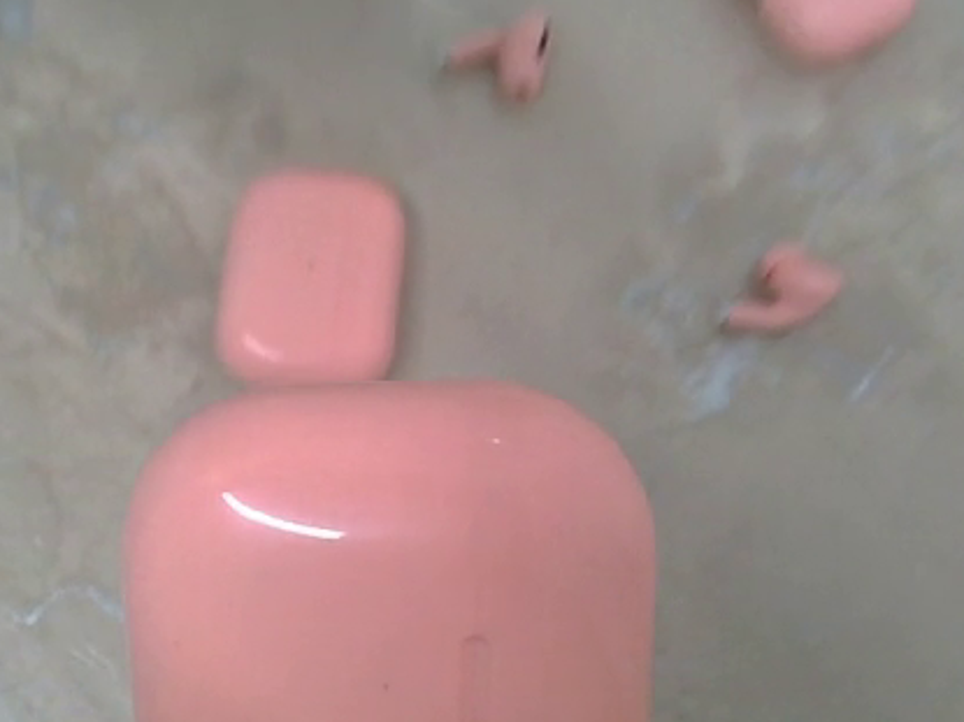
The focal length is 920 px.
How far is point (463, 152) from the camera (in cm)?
26.0
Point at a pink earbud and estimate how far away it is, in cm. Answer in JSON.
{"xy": [795, 286], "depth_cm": 24.5}
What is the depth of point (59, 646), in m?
0.219
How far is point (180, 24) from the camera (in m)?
0.262
